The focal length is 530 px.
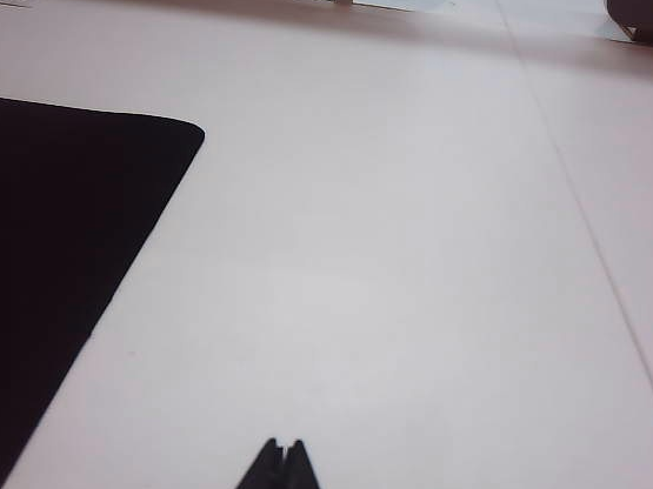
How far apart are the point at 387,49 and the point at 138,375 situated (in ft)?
1.46

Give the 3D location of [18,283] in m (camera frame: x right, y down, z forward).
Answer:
(-0.151, 0.019, 0.266)

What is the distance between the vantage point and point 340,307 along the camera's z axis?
27.6cm

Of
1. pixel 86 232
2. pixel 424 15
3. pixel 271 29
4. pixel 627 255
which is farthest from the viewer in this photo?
pixel 424 15

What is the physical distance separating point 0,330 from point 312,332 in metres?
0.14

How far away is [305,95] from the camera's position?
0.46 meters

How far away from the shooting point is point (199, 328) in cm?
25.8

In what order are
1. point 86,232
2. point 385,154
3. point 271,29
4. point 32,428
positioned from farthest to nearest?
point 271,29
point 385,154
point 86,232
point 32,428

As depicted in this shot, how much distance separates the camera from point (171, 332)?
0.837 ft

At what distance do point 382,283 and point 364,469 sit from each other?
0.11 m

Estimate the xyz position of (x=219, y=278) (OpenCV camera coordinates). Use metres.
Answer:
(-0.057, 0.018, 0.285)

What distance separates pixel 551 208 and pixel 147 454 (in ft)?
0.96

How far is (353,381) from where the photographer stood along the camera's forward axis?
0.24 metres

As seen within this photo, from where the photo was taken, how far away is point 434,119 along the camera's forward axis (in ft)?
1.49

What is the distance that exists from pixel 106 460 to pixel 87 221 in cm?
14.8

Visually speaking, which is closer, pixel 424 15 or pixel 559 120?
pixel 559 120

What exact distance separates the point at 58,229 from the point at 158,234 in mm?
52

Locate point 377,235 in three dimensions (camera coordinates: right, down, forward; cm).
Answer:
(3.1, -0.5, 32.5)

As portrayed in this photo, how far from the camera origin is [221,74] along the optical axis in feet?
1.57

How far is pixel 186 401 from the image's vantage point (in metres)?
0.23

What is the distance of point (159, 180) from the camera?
0.34 meters

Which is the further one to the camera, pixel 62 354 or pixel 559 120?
pixel 559 120

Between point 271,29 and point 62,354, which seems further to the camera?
point 271,29
